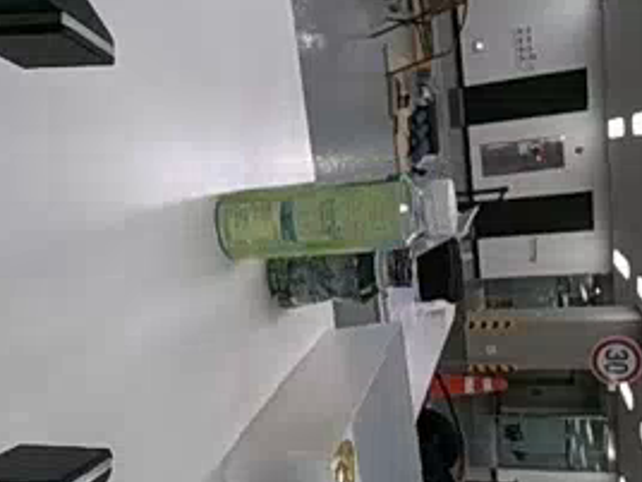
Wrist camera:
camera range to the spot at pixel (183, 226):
0.37m.
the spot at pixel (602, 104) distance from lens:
7.61m.
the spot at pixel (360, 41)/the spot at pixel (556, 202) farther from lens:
The spot at pixel (556, 202).
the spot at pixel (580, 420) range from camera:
8.00m.
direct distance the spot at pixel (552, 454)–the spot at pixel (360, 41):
7.39m.
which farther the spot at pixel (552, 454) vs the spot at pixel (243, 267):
The spot at pixel (552, 454).
